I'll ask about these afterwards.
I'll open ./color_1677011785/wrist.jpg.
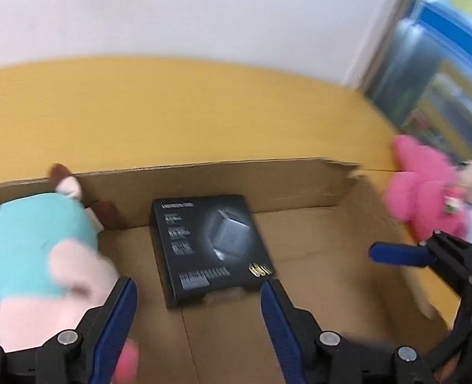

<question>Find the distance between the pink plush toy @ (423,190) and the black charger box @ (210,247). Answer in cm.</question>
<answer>About 40.4 centimeters</answer>
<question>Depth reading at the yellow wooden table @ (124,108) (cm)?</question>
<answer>About 42.9 centimeters</answer>
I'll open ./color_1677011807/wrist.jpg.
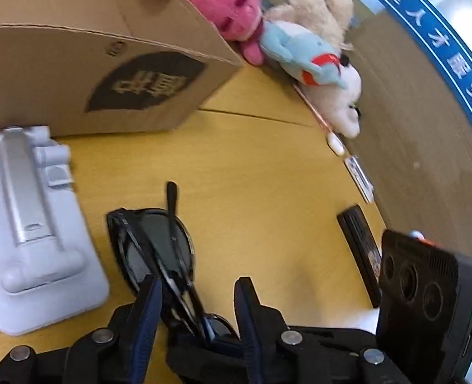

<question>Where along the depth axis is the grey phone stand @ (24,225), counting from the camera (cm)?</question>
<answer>About 10.0 centimeters</answer>
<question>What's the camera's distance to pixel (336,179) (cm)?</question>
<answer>About 48.6 centimeters</answer>
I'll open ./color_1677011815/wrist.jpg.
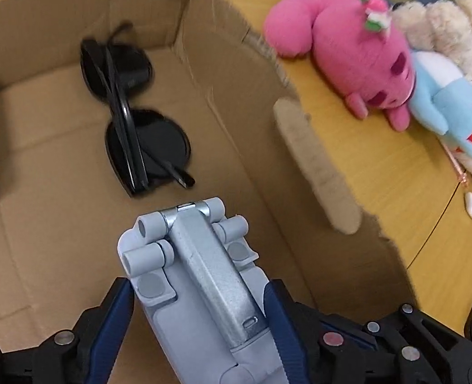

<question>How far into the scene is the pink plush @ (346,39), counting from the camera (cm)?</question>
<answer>About 24.7 centimeters</answer>
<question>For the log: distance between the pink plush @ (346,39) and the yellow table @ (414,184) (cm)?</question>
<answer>About 19.4 centimeters</answer>
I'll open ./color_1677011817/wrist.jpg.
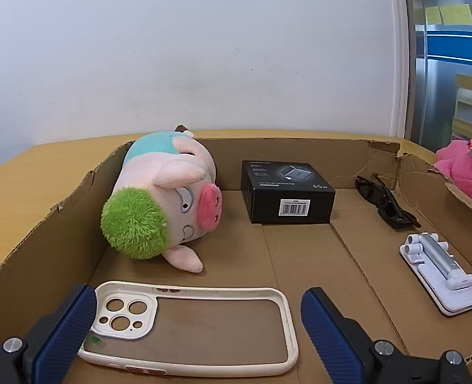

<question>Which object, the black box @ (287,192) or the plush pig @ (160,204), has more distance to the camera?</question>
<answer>The black box</answer>
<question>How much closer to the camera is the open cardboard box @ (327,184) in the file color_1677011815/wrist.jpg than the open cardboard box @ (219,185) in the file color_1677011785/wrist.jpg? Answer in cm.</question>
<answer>15.1 centimeters</answer>
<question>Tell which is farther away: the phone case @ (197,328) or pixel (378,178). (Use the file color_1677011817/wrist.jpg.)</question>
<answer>Pixel (378,178)</answer>
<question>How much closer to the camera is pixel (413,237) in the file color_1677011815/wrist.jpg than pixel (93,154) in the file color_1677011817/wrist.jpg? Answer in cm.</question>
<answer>34.6 centimeters</answer>
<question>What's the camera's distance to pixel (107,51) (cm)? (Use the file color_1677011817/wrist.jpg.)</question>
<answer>About 70.7 centimeters</answer>
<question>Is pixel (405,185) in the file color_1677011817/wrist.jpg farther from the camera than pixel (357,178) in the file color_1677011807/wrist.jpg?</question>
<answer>No</answer>
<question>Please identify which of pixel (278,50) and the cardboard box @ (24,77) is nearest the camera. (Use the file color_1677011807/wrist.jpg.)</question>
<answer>The cardboard box @ (24,77)</answer>
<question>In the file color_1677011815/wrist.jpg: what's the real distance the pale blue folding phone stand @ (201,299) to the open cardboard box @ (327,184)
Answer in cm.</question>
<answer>About 8.4 centimeters</answer>
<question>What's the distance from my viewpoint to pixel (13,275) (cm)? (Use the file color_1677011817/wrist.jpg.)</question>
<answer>About 11.5 centimeters</answer>
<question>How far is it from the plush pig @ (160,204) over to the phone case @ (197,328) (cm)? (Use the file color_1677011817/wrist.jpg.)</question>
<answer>About 10.1 centimeters</answer>
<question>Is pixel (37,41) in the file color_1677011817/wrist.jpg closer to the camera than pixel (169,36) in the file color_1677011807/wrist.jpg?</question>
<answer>No</answer>
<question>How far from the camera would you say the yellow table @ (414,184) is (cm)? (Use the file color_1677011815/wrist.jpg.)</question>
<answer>About 30.7 centimeters</answer>
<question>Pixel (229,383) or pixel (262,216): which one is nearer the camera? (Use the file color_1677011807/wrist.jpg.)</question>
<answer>Pixel (229,383)</answer>
